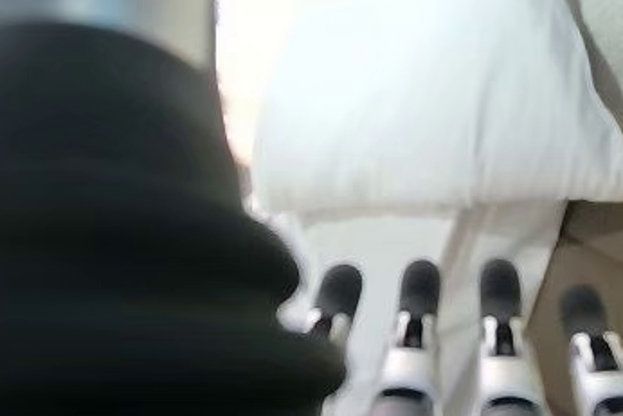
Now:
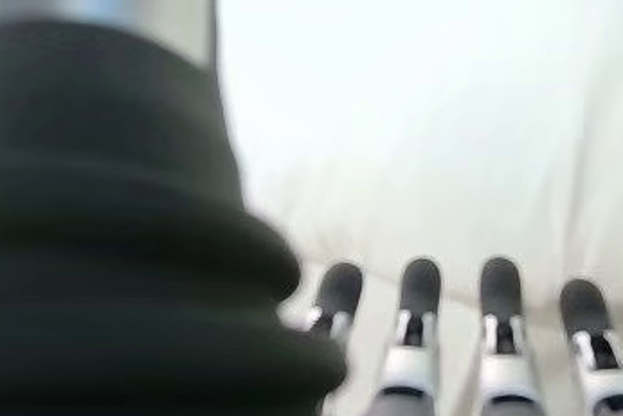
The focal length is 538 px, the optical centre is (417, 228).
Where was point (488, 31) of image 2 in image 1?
[434, 46]
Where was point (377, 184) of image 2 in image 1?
[373, 147]
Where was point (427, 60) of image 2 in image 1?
[402, 66]
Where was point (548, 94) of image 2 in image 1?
[464, 81]
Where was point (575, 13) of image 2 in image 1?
[478, 34]
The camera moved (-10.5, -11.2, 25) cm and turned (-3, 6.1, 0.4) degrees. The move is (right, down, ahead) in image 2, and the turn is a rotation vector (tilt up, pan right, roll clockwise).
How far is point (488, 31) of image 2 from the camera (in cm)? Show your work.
Same point in image 1: (434, 46)
Lens distortion: small
Without the rotation = (434, 46) rotated by (3, -6.1, -0.4) degrees = (375, 14)
Shift in x = 375 − 488 = -113 px
Pixels from centre = 375 − 417 = -42 px
Depth = (focal length × move right − pixels from centre × move ahead) ÷ shift = (538 × (-10.5) − (-42) × 25) ÷ (-113) = (-5649 − (-1050)) ÷ (-113) = -4599 ÷ (-113) = 40.7 cm
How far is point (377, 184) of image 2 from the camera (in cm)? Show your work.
Same point in image 1: (373, 147)
Lens distortion: small
Without the rotation = (373, 147) rotated by (3, -6.1, -0.4) degrees = (313, 117)
Shift in y = 117 − 184 = -67 px
Pixels from centre = 117 − 228 = -111 px
Depth = (focal length × move down − pixels from centre × move ahead) ÷ shift = (538 × (-11.2) − (-111) × 25) ÷ (-67) = (-6025.6 − (-2775)) ÷ (-67) = -3250.6 ÷ (-67) = 48.5 cm
